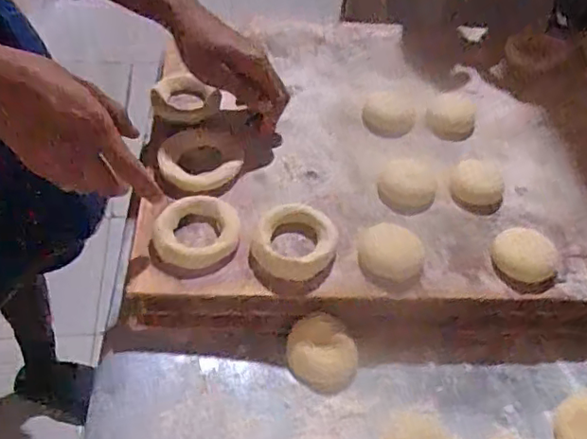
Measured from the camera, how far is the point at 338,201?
0.556 m

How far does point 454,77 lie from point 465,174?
0.654ft

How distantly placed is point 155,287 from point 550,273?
13.71 inches

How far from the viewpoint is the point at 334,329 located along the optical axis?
1.644 feet

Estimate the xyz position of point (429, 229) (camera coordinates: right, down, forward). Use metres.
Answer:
(0.127, 0.009, 0.546)

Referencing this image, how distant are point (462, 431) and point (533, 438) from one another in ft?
0.192

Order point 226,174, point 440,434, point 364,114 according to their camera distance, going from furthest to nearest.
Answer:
point 364,114, point 226,174, point 440,434

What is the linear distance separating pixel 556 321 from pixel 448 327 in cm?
9.6

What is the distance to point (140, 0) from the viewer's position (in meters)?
0.576

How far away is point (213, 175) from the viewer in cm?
56.3

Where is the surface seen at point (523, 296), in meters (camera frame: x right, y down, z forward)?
(0.201, 0.068, 0.512)

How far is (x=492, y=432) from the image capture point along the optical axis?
1.529 feet

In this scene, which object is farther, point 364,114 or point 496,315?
point 364,114

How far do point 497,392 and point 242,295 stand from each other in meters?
0.230

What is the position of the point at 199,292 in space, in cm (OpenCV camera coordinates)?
(-7.9, 6.1, 48.8)

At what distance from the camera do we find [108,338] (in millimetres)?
483

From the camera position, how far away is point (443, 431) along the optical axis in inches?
18.18

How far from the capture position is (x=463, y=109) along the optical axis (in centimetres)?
64.2

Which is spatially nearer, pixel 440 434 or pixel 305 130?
pixel 440 434

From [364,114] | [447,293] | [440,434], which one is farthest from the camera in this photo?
[364,114]

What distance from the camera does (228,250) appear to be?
0.506 m

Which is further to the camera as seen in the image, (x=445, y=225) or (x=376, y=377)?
(x=445, y=225)

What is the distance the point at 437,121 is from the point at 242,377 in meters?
0.347
